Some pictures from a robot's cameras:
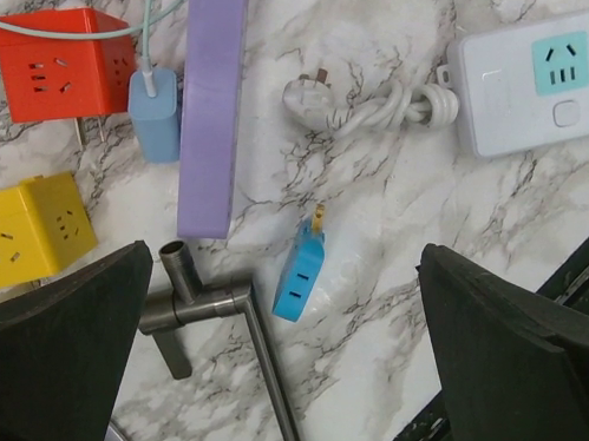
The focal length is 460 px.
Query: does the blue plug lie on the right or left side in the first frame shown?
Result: left
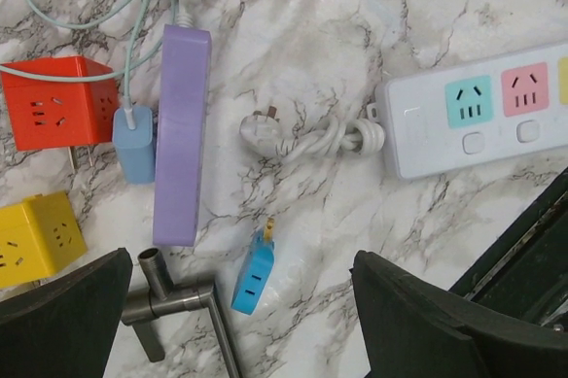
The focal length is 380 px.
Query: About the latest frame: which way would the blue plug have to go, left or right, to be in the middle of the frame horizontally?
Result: right
